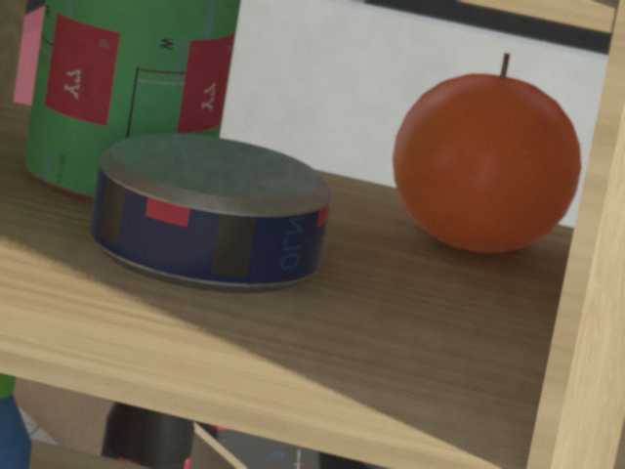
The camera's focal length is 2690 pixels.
[request] More than 170 cm between the camera and the can near (210, 213)? (Y/N)
[reply] N
[request] i need the depth for the surface at (105, 57)
A rough figure will do. Tell me briefly.
[reply] Looks like 100 cm.
[request] closer to camera: the surface at (259, 139) or the surface at (314, 457)? Tell me briefly.
[reply] The surface at (314, 457) is closest.
[request] Give me the range from the camera to the surface at (541, 97). A rough figure will do. Tell me briefly.
[reply] Maybe 103 cm.
